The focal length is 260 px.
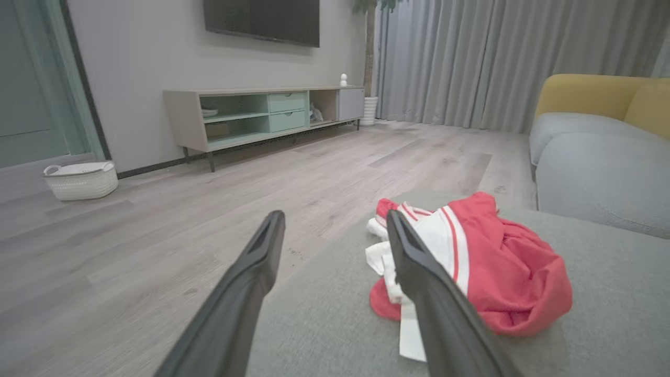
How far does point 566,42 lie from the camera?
2581 millimetres

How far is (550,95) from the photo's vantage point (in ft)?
7.270

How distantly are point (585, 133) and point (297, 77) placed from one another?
2283 mm

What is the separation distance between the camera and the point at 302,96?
2.167 meters

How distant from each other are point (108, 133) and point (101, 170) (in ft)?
0.996

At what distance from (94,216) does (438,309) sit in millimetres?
1615

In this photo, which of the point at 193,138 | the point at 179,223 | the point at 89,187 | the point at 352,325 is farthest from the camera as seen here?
the point at 193,138

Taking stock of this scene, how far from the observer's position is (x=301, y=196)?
139.4 centimetres

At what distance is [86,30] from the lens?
1253 mm

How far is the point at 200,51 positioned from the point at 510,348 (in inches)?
87.55

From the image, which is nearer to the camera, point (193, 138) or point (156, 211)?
point (156, 211)

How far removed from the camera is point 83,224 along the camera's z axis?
1.101m

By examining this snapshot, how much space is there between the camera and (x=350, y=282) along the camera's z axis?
29.3cm

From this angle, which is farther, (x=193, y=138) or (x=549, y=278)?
(x=193, y=138)

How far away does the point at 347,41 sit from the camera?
119.09 inches

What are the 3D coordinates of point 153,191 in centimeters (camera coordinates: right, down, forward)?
(-103.5, -4.5, 143.6)

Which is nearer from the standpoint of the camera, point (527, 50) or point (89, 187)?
point (89, 187)

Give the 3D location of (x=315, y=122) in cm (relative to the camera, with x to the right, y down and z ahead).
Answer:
(-19.6, -78.7, 259.3)

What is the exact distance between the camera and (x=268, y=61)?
7.313ft

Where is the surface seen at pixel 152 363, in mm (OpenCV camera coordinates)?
(-419, 377, 566)

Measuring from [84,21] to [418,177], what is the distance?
204.2 centimetres

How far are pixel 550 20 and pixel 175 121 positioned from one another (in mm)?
3768

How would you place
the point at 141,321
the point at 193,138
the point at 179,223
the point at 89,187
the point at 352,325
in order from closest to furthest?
the point at 352,325, the point at 141,321, the point at 179,223, the point at 89,187, the point at 193,138
